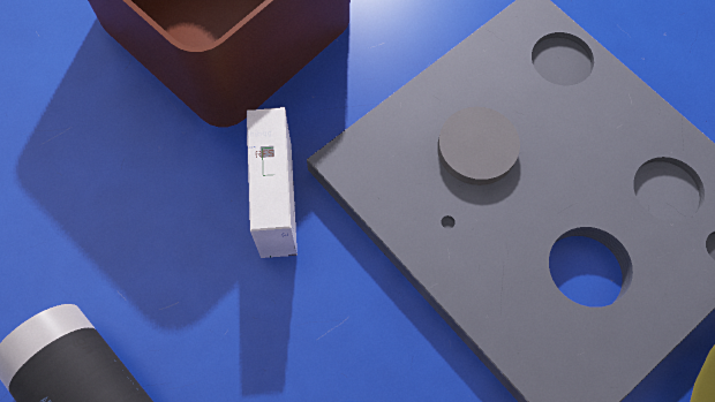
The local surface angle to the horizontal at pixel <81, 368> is 29 degrees.
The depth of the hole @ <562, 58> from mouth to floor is 0.5 cm.
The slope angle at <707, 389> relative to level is 30 degrees.
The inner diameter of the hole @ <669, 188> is 3.6 cm.
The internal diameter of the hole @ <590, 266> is 4.1 cm.
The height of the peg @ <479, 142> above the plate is 0.8 cm.
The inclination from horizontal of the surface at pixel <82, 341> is 50 degrees.
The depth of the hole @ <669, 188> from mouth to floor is 0.6 cm.
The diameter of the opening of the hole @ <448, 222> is 0.7 cm.
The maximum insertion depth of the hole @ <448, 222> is 0.3 cm.
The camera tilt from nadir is 21 degrees.
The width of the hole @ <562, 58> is 3.5 cm.
